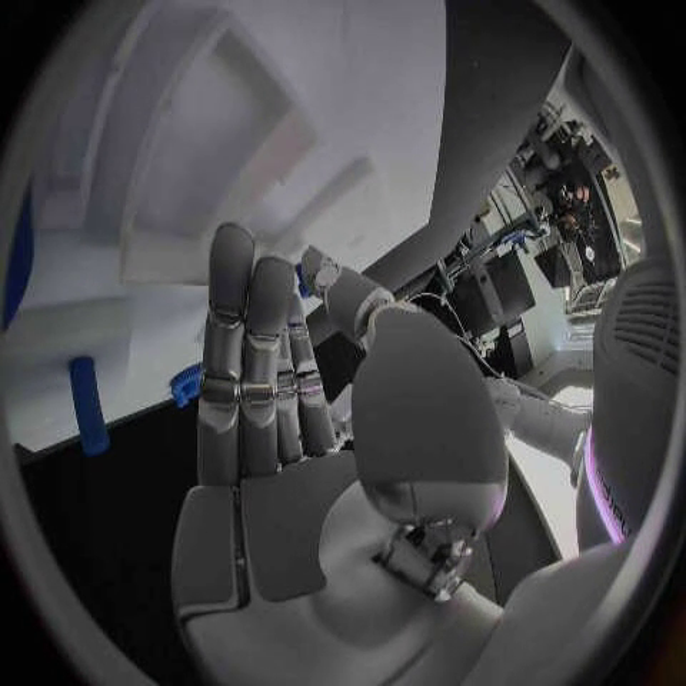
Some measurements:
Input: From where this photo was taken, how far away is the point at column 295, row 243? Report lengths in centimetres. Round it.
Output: Approximately 12 centimetres
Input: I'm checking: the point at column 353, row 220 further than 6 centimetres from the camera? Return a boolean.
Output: True
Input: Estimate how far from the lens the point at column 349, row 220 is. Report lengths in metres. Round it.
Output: Approximately 0.12 metres
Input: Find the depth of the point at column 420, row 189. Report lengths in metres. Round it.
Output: Approximately 0.13 metres
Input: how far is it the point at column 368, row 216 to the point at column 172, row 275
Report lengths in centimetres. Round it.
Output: Approximately 13 centimetres
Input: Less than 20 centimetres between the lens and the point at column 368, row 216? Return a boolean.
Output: True
